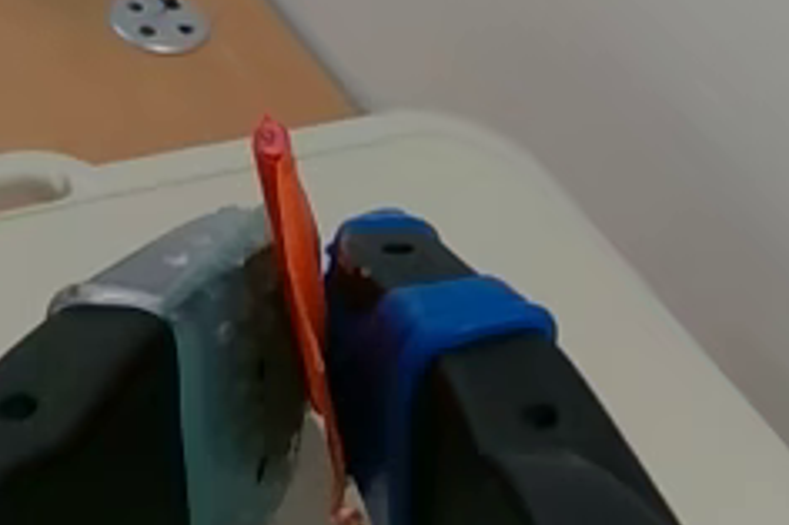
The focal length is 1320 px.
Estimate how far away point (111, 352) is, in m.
0.098
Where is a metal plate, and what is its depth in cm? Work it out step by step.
Pixel: (152, 25)
Opposite edges: (113, 13), (204, 36)
Size in the image = sqrt((204 - 113)**2 + (36 - 13)**2) = 94 px
Real size ~ 6.8 cm
Distance = focal length * real size / size in the image = 1320 * 6.8 / 94 = 95.5 cm
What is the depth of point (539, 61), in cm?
80.9
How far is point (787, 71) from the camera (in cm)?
66.7
